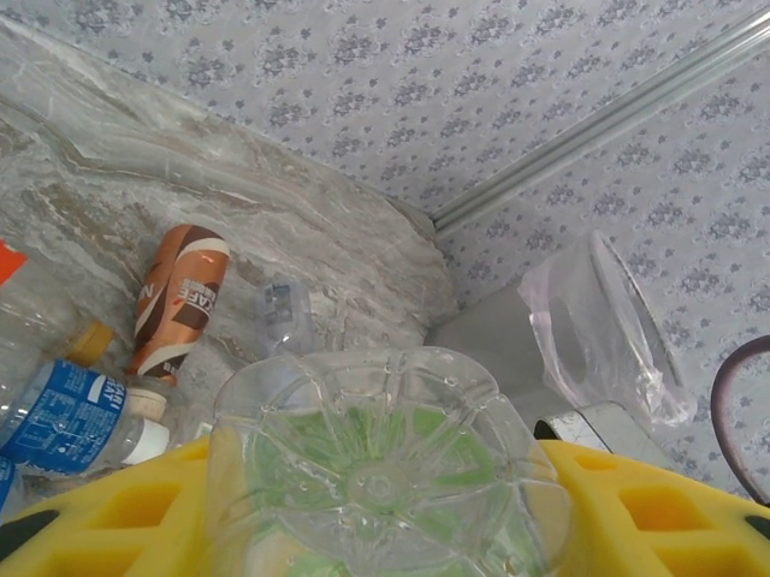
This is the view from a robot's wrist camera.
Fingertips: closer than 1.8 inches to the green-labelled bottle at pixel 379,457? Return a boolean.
True

